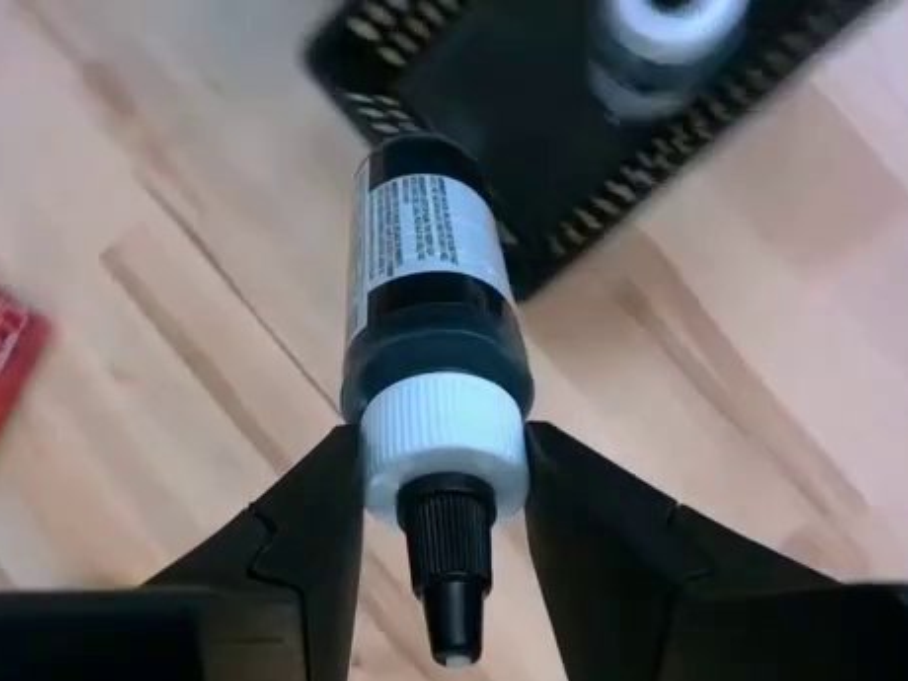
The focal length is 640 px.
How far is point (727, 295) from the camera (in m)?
0.238
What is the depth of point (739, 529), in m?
0.253
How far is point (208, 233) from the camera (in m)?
0.287
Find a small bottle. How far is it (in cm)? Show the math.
Position in the image: (435, 374)
Endpoints: (342, 400), (531, 400)
Size in the image = 531 - 342 = 189 px
True size ~ 3.2 cm
Distance = focal length * true size / size in the image = 640 * 3.2 / 189 = 10.8 cm
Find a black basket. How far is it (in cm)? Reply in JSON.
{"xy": [462, 70], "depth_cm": 24.3}
